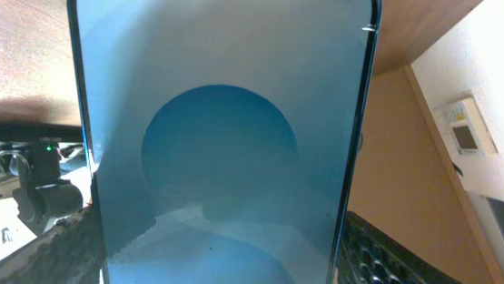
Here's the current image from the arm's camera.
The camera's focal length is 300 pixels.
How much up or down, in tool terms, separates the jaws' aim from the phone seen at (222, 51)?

2 inches up

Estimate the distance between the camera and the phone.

About 3 inches

